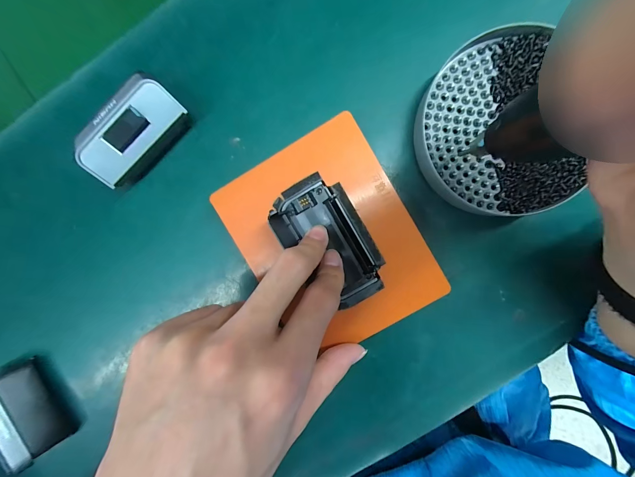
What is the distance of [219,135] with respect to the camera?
195 millimetres

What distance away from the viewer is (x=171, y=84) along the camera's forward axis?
0.19 metres

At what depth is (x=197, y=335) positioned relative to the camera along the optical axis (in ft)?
0.39

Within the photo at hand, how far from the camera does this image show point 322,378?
15.3 cm

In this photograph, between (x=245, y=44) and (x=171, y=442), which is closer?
(x=171, y=442)

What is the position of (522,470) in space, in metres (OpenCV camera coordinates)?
(0.140, 0.158, 0.182)

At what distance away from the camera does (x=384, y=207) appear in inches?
6.96

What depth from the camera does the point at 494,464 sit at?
197 millimetres

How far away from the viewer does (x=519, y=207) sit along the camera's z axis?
175 millimetres

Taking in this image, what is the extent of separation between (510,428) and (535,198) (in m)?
0.28

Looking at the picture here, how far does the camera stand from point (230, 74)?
191 millimetres

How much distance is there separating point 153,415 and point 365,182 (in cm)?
16.2

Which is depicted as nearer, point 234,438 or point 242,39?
point 234,438

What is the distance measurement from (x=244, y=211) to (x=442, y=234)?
142 millimetres

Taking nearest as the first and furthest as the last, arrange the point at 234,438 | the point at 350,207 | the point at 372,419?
the point at 234,438, the point at 350,207, the point at 372,419

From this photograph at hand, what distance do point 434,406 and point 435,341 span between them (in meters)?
0.05

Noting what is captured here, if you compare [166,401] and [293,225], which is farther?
[293,225]

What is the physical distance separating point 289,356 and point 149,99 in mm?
176

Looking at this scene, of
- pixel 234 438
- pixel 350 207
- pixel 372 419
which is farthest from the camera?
pixel 372 419

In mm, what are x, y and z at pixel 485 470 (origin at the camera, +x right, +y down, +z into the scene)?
(125, 172, 199)

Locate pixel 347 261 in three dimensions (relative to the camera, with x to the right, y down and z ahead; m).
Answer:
(0.020, 0.016, 0.182)

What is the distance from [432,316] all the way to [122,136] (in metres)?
0.25

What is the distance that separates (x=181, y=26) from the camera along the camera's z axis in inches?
7.30
